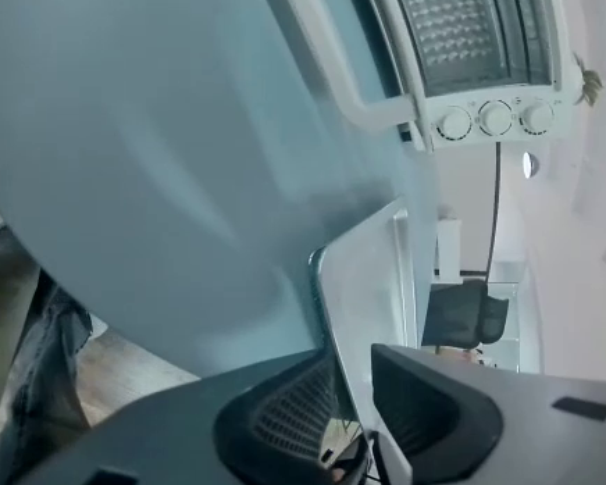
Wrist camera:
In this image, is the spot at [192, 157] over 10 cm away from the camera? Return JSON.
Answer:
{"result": false}
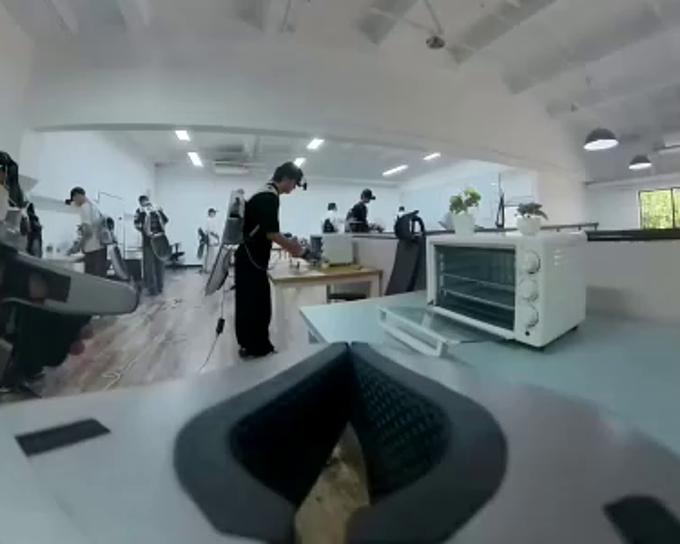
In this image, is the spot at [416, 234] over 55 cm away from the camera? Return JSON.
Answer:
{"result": true}
